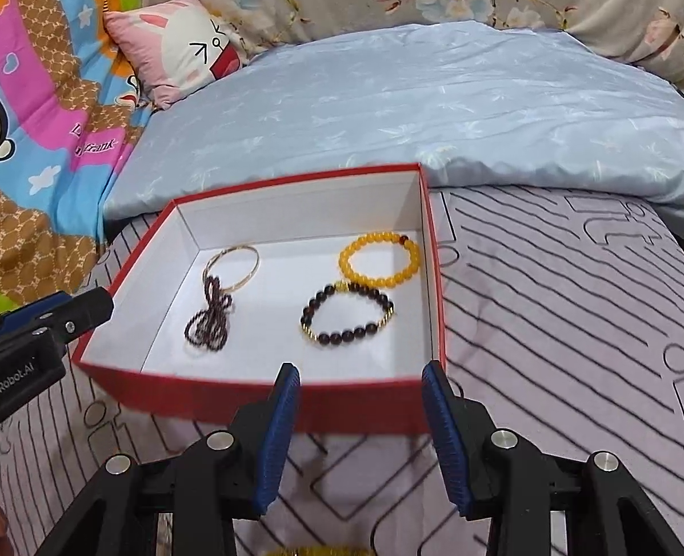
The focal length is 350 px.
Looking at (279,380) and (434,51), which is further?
(434,51)

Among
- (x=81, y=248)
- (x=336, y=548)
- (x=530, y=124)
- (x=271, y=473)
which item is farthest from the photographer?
(x=81, y=248)

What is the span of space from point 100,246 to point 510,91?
2.117ft

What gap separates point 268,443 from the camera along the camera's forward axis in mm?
80

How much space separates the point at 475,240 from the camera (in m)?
0.276

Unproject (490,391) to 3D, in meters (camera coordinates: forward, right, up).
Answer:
(0.187, 0.086, -0.066)

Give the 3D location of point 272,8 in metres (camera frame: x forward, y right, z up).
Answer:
(0.824, -0.220, 0.807)

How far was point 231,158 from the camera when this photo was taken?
40.4 cm

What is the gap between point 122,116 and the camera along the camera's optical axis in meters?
0.561

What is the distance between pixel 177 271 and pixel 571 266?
1.121 ft

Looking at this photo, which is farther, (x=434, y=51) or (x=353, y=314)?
(x=434, y=51)

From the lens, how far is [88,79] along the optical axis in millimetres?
544

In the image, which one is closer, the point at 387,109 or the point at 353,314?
the point at 353,314

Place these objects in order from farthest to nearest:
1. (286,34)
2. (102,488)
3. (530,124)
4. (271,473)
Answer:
(286,34) → (530,124) → (271,473) → (102,488)

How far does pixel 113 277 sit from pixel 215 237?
147 millimetres

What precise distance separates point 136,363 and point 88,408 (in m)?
0.065

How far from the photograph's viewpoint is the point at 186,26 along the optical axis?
714 millimetres

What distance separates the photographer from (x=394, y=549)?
0.138 m

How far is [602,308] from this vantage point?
8.02 inches

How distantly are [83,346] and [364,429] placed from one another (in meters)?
0.192

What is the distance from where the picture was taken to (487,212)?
298mm

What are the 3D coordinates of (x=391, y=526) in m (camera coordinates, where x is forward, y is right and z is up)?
(0.147, 0.024, -0.126)

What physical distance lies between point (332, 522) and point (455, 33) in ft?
3.421
